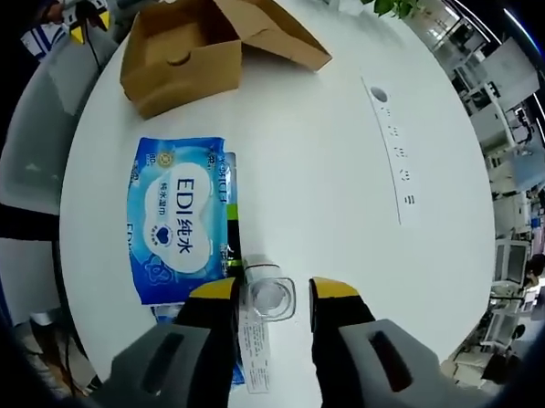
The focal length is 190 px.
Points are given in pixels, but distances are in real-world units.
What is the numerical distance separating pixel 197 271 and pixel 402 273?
288 mm

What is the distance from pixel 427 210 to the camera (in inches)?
10.45

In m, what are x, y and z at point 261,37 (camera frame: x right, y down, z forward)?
(-0.013, -0.192, 0.161)

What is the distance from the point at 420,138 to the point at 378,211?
214 millimetres

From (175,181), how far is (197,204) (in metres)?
0.035

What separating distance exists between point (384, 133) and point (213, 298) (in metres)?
0.338

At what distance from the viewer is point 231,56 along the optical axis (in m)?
0.179

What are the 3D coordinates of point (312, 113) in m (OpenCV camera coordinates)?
(0.060, -0.134, 0.259)

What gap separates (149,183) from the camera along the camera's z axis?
0.572ft

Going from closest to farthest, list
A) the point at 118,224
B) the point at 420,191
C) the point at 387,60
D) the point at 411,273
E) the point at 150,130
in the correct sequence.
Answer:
the point at 118,224 < the point at 150,130 < the point at 411,273 < the point at 420,191 < the point at 387,60

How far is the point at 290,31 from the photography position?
269mm

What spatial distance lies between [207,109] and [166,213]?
0.156 metres

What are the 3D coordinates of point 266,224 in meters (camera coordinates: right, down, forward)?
(-0.007, 0.023, 0.224)

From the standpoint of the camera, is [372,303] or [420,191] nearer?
[372,303]

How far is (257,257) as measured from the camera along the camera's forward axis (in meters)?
0.216

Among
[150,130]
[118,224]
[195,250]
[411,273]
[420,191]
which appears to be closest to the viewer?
[195,250]

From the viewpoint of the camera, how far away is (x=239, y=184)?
0.227m

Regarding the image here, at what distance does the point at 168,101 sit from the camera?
0.210 m

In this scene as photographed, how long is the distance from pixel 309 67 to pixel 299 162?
6.70 inches

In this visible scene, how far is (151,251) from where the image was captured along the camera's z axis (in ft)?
0.538

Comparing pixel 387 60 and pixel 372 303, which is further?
pixel 387 60

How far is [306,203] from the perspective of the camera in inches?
9.25

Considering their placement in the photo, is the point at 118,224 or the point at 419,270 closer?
the point at 118,224
